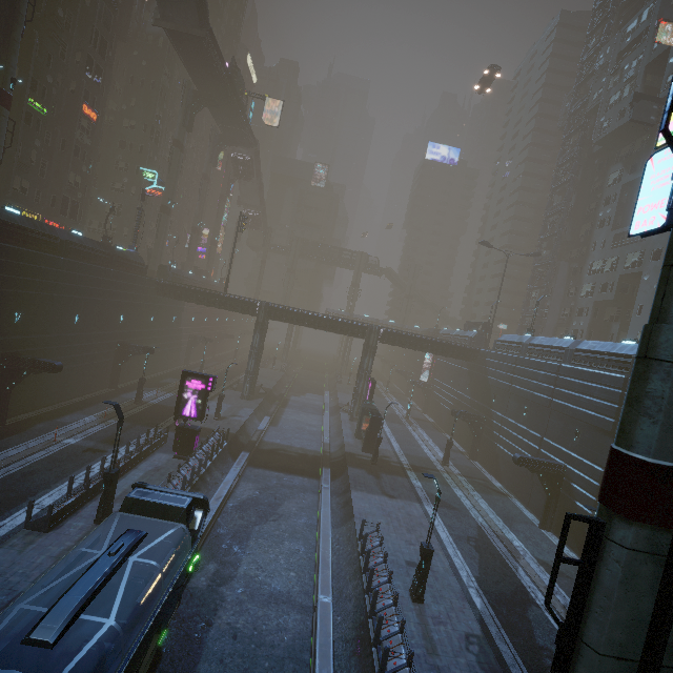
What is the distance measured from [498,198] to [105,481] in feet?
289

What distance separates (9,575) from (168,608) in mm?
7571

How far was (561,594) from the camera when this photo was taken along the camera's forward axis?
57.7ft

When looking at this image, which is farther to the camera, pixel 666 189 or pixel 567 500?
pixel 567 500

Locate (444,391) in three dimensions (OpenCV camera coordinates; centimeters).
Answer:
(1565, 801, 4884)

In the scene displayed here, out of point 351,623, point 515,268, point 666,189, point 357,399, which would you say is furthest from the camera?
point 515,268

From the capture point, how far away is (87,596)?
736 cm

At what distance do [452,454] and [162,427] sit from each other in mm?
28948

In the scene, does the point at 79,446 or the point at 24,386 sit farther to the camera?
the point at 24,386

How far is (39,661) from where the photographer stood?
7.56 m

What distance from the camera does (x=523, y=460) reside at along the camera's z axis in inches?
934

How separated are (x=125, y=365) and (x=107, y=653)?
34.7 m

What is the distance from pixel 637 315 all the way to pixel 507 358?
643 inches

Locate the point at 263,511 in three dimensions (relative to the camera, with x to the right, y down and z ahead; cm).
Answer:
(-458, 1098, 2111)

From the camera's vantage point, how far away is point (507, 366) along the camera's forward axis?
1336 inches

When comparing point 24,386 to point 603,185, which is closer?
point 24,386

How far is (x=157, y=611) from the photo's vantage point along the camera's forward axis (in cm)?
861

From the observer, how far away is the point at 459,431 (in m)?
42.0

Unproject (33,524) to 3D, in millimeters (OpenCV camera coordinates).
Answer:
(-13030, 8062, 14453)

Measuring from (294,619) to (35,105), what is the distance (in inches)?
1774

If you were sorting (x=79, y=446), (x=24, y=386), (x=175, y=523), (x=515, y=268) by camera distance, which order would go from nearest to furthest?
(x=175, y=523) → (x=79, y=446) → (x=24, y=386) → (x=515, y=268)

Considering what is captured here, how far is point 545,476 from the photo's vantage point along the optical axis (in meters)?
23.9

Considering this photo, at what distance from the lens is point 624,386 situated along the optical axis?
20.8 meters
